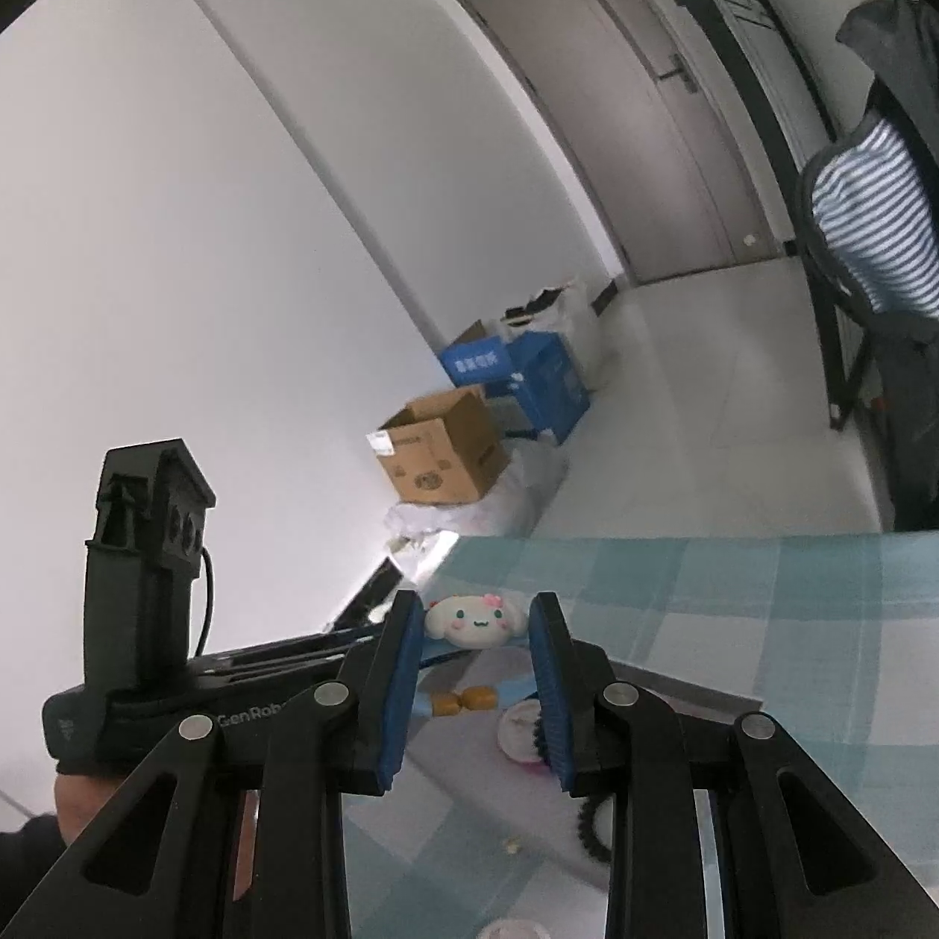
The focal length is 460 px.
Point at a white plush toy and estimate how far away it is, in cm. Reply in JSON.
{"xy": [467, 620], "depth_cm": 12.6}
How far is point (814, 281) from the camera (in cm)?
61.2
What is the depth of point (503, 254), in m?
1.610
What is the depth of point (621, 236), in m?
2.071
